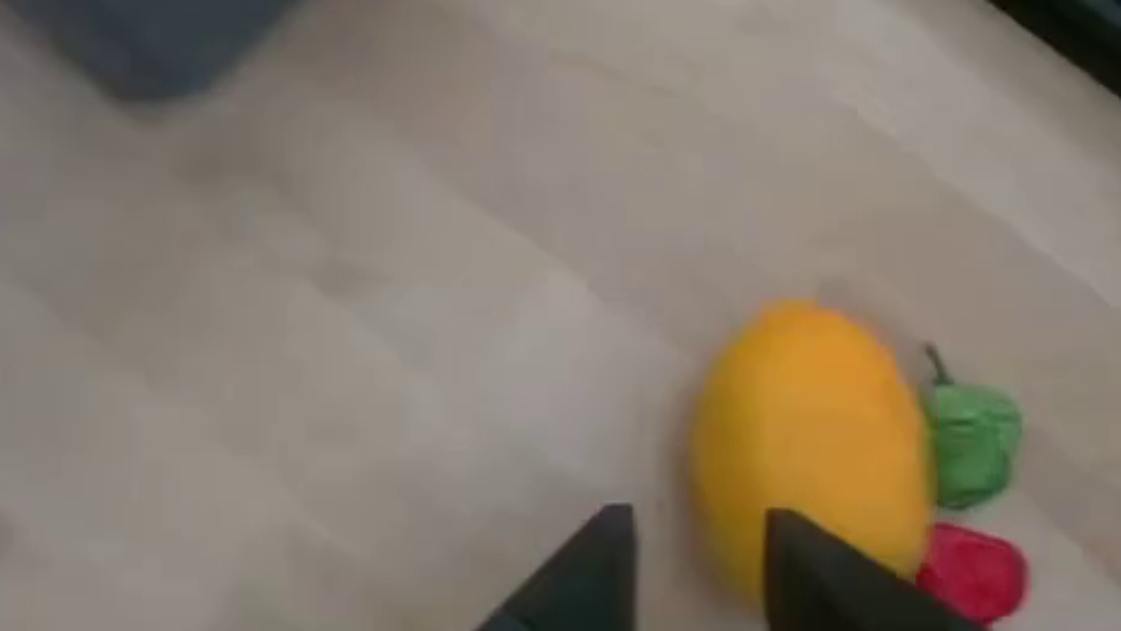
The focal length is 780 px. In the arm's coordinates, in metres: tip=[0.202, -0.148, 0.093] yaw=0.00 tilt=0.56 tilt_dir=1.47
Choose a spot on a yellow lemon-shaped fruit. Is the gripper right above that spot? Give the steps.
Yellow lemon-shaped fruit: at (810, 446)
Spot straight below the gripper: (644, 541)
Error right in the picture ≈ 0.033 m
Error up in the picture ≈ 0.020 m
Picture right, in the arm's axes = (cos(yaw), sin(yaw)) = (cos(0.00), sin(0.00)) = (1.000, 0.000)
Picture up, in the arm's axes = (-sin(yaw), cos(yaw)) = (0.000, 1.000)
Move = error right · picture right + error up · picture up = 0.033 · (1.000, 0.000) + 0.020 · (0.000, 1.000) = (0.033, 0.020) m
Goal = tip + move = (0.202, -0.148) + (0.033, 0.020) = (0.235, -0.128) m
Length of the move = √(0.033² + 0.020²) = 0.039 m
Lined up (within 0.02 m)? 0.039 ≥ 0.02, so no
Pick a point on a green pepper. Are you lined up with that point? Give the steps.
Green pepper: at (972, 414)
Spot straight below the gripper: (644, 541)
Error right in the picture ≈ 0.086 m
Error up in the picture ≈ 0.033 m
Picture right, in the arm's axes = (cos(yaw), sin(yaw)) = (cos(0.00), sin(0.00)) = (1.000, 0.000)
Picture up, in the arm's axes = (-sin(yaw), cos(yaw)) = (0.000, 1.000)
Move = error right · picture right + error up · picture up = 0.086 · (1.000, 0.000) + 0.033 · (0.000, 1.000) = (0.086, 0.033) m
Goal = tip + move = (0.202, -0.148) + (0.086, 0.033) = (0.288, -0.115) m
Length of the move = √(0.086² + 0.033²) = 0.092 m
Lined up (within 0.02 m)? 0.092 ≥ 0.02, so no
